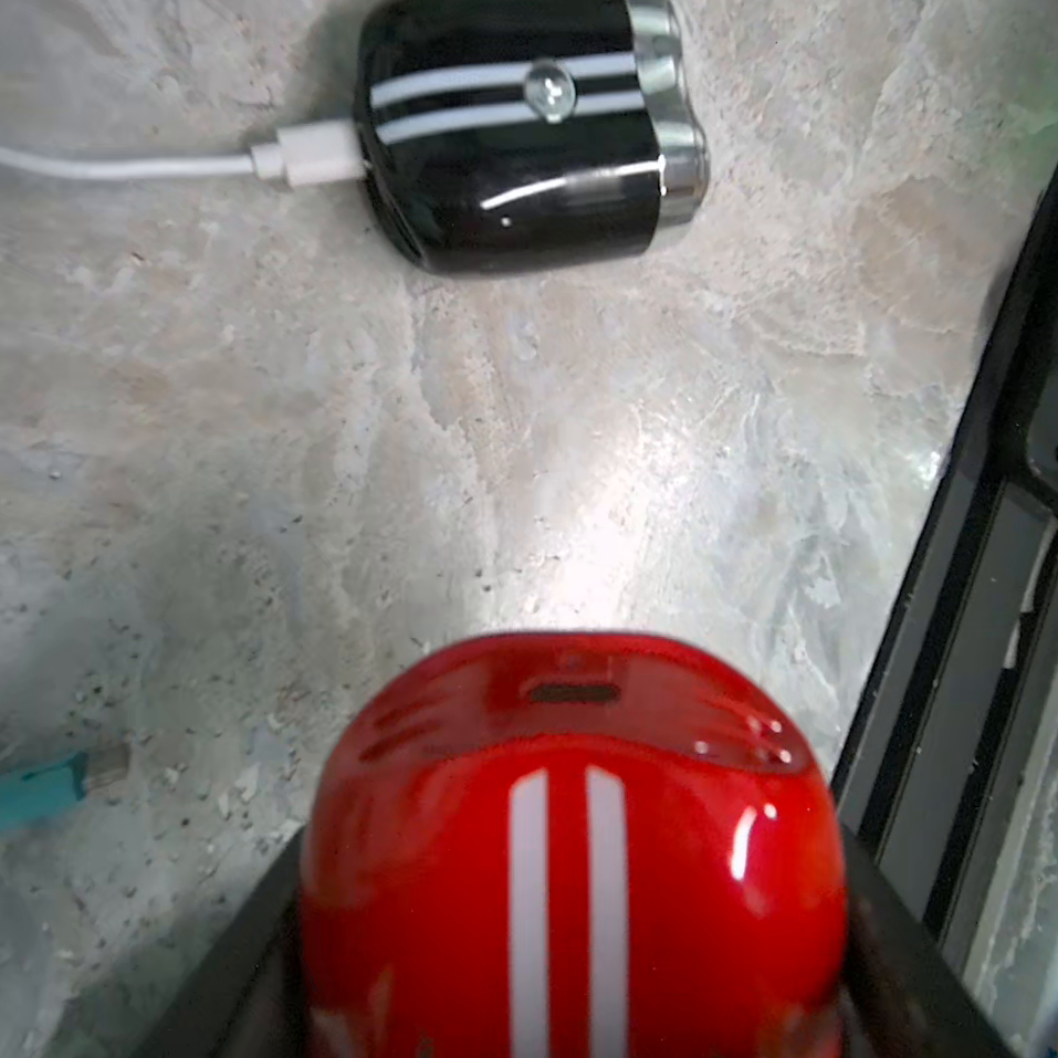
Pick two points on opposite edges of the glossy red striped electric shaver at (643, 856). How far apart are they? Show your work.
Actual span ≈ 5.2 cm
Opposite edges: (303, 856), (842, 856)
Span in pixels = 842 - 303 = 539 px
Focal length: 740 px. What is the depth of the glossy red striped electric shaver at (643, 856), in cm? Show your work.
Depth = focal length · actual span / span in pixels = 740 · 5.2 / 539 = 7.1 cm
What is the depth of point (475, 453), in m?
0.166
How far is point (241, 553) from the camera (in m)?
0.148
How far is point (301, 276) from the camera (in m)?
0.156
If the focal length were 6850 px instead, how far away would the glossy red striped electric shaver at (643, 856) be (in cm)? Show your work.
Depth = focal length · actual span / span in pixels = 6850 · 5.2 / 539 = 66.1 cm
